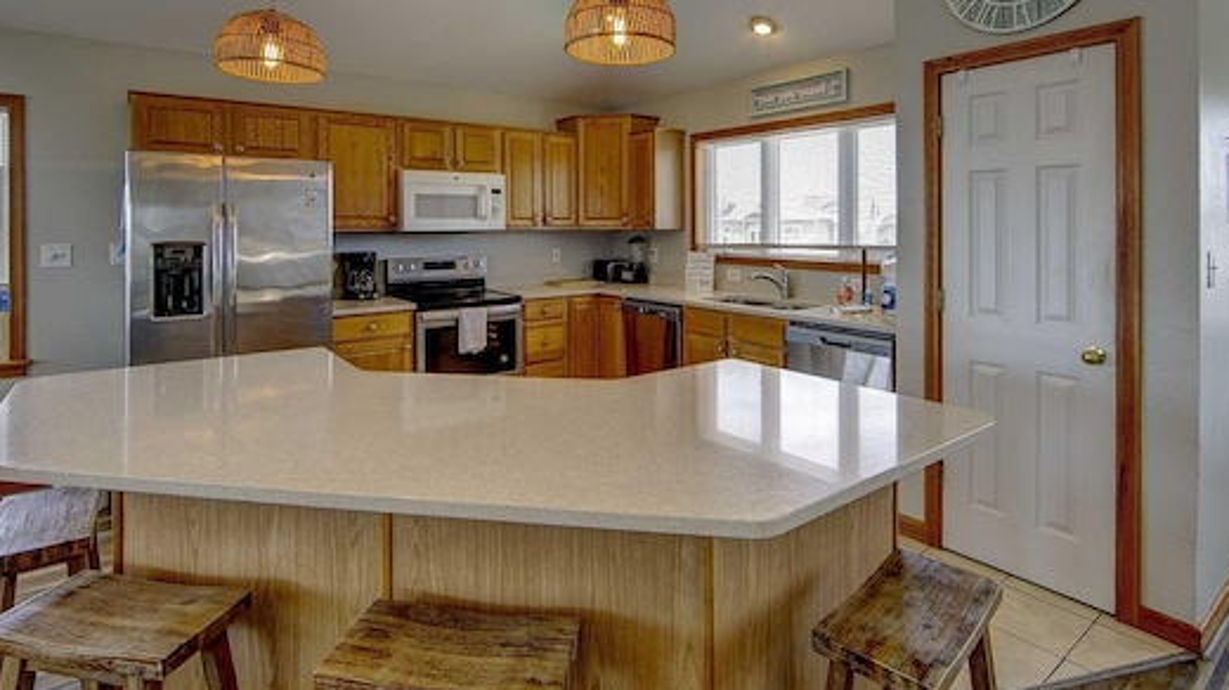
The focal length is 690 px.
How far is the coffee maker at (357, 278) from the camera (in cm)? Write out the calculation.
Edges: (357, 251), (357, 300)
Real size ≈ 31.9 cm
Size in pixels = 300 - 251 = 49 px
Distance = focal length * real size / size in pixels = 690 * 31.9 / 49 = 449.2 cm
